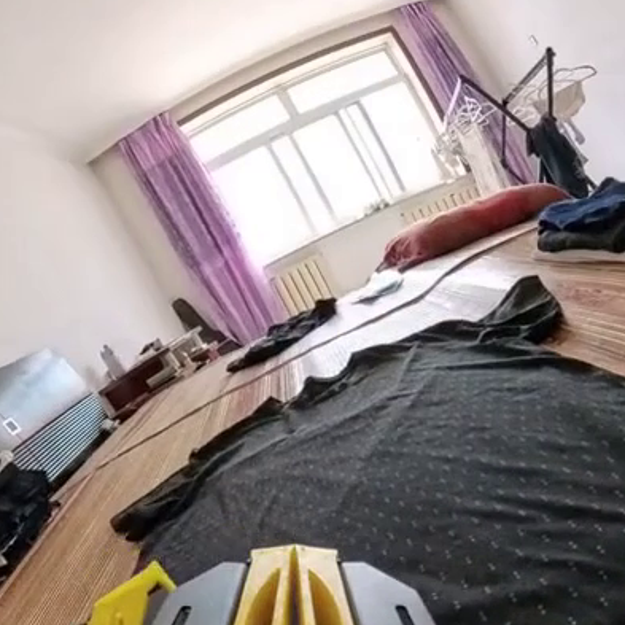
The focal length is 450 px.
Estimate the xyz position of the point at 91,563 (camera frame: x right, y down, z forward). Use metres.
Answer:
(-0.385, 0.395, 0.618)

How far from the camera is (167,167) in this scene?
4785 millimetres

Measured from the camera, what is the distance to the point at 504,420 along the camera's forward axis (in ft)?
1.541

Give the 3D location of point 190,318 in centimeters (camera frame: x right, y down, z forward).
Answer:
(-132.1, 2.5, 490.2)

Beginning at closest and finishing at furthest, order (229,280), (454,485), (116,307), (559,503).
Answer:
(559,503) < (454,485) < (116,307) < (229,280)

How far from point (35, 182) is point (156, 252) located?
1689 mm

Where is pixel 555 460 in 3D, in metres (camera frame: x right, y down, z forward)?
(0.223, 0.116, 0.359)

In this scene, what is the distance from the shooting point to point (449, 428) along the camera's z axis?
0.511 metres

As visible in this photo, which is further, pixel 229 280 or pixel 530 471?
pixel 229 280

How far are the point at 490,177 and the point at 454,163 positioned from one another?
80.5 cm

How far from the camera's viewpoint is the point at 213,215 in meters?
4.838

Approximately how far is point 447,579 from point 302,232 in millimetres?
4905

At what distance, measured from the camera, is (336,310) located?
1.886 m

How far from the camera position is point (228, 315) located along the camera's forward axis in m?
4.870

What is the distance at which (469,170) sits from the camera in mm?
4412

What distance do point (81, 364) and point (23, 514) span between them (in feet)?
6.352

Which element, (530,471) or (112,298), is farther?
(112,298)

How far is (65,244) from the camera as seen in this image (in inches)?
132.92

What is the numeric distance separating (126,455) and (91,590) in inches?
30.11

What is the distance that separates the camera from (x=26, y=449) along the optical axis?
1715mm

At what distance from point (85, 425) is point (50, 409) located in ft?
0.755

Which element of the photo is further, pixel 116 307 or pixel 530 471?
pixel 116 307

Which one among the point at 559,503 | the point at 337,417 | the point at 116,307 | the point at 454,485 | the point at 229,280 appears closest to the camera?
the point at 559,503
